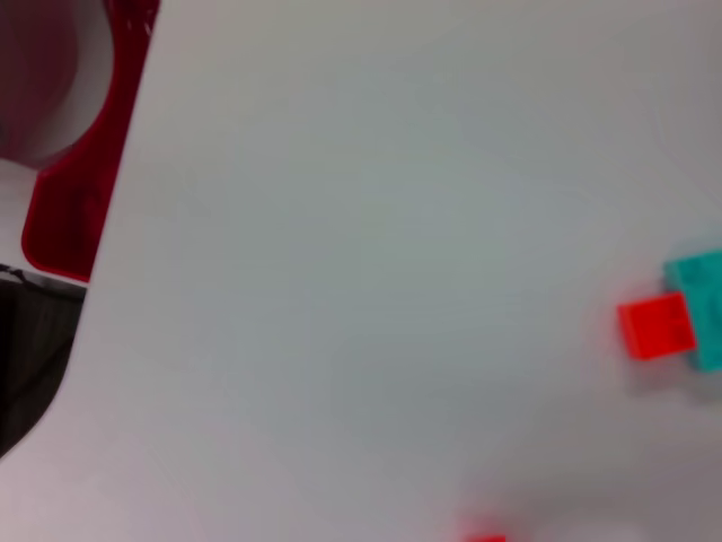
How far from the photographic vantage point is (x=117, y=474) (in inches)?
8.04

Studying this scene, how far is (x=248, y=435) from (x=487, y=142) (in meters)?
0.11

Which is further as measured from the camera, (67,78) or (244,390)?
(67,78)

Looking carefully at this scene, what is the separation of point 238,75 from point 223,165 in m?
0.03

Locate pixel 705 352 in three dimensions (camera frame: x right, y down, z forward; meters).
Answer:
(0.093, 0.021, 0.190)

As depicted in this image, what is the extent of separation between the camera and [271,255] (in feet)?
0.67

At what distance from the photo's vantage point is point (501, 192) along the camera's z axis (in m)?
0.20

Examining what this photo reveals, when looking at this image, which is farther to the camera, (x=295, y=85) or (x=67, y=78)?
(x=67, y=78)

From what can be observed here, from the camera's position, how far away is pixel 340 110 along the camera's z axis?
0.21m

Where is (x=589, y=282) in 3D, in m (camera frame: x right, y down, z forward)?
(0.065, 0.002, 0.201)

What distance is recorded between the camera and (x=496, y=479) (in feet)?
0.65

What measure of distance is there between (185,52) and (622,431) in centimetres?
17.1

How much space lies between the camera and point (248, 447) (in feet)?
0.67

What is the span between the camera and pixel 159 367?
205 millimetres

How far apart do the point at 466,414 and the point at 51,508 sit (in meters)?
0.13

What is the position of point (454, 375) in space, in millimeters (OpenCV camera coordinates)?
(25, 29, 201)

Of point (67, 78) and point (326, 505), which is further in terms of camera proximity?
point (67, 78)

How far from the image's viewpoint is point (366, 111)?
206 millimetres

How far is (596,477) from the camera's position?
0.20 meters

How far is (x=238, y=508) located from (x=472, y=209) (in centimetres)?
11.2

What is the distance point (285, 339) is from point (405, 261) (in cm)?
4.3
